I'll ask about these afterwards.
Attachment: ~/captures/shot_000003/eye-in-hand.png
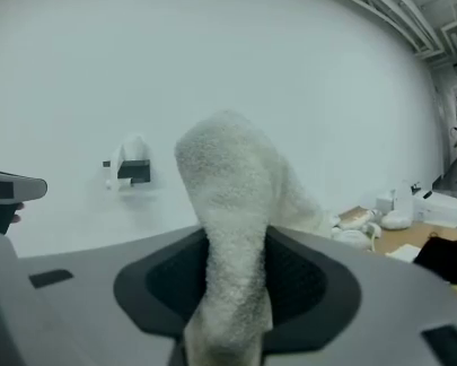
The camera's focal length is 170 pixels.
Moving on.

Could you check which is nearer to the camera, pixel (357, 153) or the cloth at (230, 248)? The cloth at (230, 248).
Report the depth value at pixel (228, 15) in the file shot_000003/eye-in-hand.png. 653 millimetres.
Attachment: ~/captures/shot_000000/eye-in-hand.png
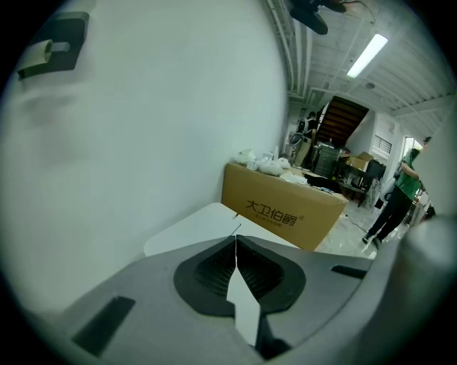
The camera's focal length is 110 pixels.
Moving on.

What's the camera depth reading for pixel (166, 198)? 419 millimetres.
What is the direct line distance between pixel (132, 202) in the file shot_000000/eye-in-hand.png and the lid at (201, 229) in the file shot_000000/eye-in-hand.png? 269 millimetres.
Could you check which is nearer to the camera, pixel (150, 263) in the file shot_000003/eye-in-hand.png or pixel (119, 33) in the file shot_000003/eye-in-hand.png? Pixel (150, 263) in the file shot_000003/eye-in-hand.png.
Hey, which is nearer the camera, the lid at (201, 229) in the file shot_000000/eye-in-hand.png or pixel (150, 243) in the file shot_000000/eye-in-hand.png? Pixel (150, 243) in the file shot_000000/eye-in-hand.png.
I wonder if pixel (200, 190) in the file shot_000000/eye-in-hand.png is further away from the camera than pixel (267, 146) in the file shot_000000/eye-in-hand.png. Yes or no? No.
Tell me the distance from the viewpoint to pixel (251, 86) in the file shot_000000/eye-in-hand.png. 704 millimetres.
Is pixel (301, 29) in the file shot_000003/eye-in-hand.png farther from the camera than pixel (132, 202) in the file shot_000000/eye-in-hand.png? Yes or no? Yes.
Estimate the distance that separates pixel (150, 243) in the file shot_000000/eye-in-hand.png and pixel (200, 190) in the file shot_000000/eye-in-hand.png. 375 millimetres.
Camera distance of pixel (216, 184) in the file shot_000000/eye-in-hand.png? 738 millimetres.
